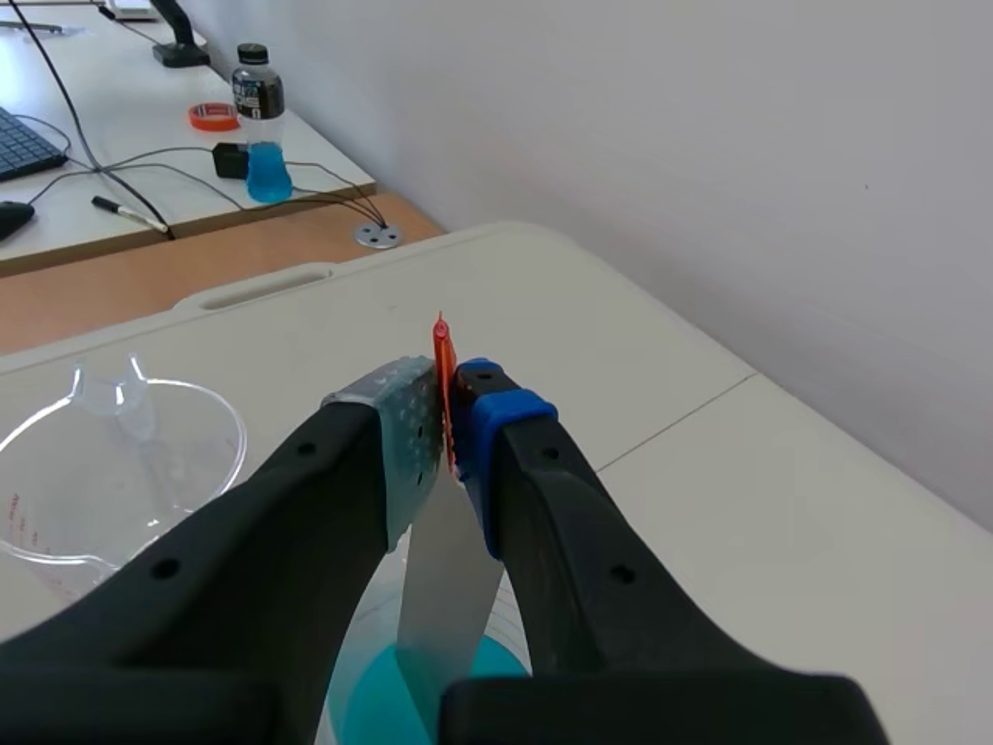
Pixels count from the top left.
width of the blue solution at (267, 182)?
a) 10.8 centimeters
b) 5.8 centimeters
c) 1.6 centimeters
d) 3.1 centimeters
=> b)
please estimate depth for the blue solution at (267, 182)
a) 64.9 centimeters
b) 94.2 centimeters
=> b)
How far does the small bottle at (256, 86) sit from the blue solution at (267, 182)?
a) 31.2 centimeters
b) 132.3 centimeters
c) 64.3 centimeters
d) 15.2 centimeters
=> d)
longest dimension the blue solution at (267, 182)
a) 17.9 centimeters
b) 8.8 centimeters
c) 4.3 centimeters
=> b)
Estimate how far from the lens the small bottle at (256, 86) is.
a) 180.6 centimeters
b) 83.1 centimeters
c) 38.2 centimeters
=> b)
